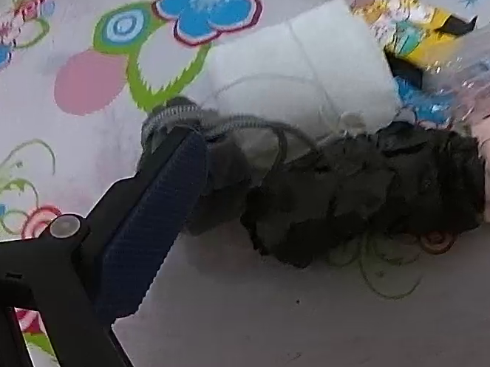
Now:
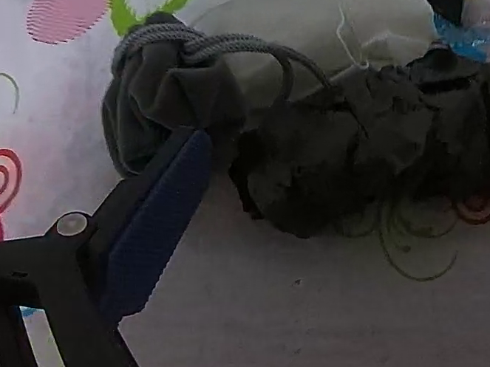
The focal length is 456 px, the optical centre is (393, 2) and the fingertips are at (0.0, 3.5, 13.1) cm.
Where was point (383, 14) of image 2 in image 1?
[356, 91]
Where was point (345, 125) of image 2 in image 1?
[327, 183]
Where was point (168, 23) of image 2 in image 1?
[185, 105]
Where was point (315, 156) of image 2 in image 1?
[305, 206]
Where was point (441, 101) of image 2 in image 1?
[399, 163]
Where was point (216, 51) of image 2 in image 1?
[226, 129]
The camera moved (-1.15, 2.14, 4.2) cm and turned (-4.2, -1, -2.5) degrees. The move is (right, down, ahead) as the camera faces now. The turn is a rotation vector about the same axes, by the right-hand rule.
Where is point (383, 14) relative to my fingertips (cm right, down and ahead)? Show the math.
Match in image 1: (356, 91)
Lens distortion: small
Without the rotation = (356, 91) rotated by (4.2, 1, 2.5) degrees = (361, 55)
Disparity in y = 55 − 14 = 41 px
Pixels from centre = 55 − 2 = 53 px
Depth = (focal length × move down − pixels from centre × move ahead) / disparity = (456 × 2.14 − 53 × 4.2) / 41 = (975.84 − 222.6) / 41 = 753.24 / 41 = 18.4 cm
Right of the camera = (x − centre x) × depth / focal length = (383 − 393) × 18.4 / 456 = -0.4 cm
Down from the camera = (y − centre y) × depth / focal length = (14 − 2) × 18.4 / 456 = 0.5 cm
Offset = (right, down, depth) − fingertips = (-0.4, 0.5, 18.4) − (0.0, 3.5, 13.1) = (-0.4, -3.0, 5.3) cm
Between the fingers? no
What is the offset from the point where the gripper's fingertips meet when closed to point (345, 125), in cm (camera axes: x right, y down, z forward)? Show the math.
Match in image 1: (327, 183)
Lens distortion: too large to triangulate
Depth ≈ 12.8 cm
Right of the camera ≈ -1.4 cm
Down from the camera ≈ 3.6 cm
Offset = (right, down, depth) − fingertips = (-1.4, 3.6, 12.8) − (0.0, 3.5, 13.1) = (-1.4, 0.1, -0.3) cm
Between the fingers? yes
